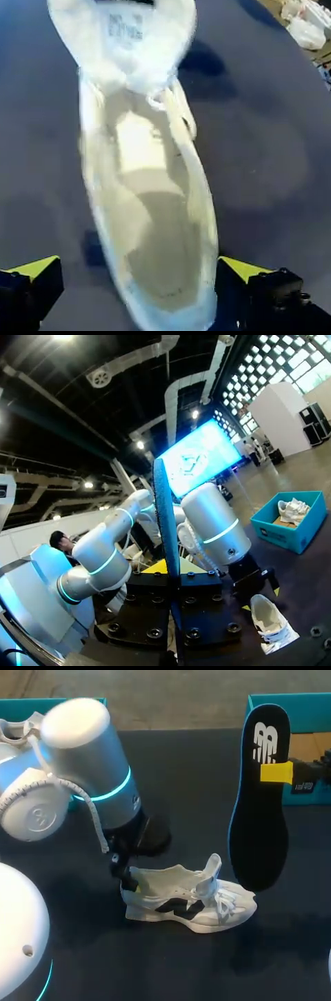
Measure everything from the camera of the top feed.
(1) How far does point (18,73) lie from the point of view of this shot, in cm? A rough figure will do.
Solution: 25
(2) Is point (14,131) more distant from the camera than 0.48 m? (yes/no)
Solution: No.
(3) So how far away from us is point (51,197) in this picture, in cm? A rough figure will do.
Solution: 21
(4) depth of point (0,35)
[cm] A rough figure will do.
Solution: 28
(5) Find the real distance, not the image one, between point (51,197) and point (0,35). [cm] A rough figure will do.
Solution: 37
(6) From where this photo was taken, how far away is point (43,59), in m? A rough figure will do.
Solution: 0.26
